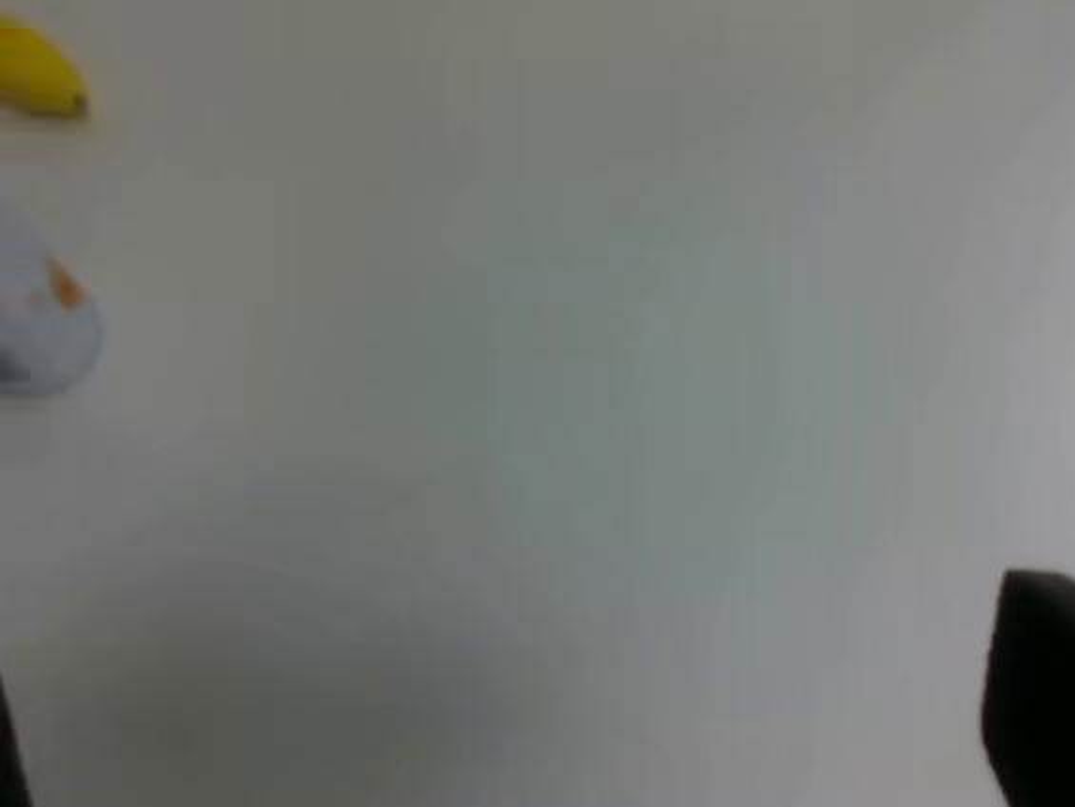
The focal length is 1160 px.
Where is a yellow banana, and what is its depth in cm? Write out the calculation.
Pixel: (40, 73)
Edge pixels: (44, 35), (44, 117)
Size in the image = 117 - 35 = 82 px
Real size ≈ 3.3 cm
Distance = focal length · real size / size in the image = 1160 · 3.3 / 82 = 46.7 cm
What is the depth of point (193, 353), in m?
0.45
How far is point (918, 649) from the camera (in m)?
0.37
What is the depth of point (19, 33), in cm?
48.1
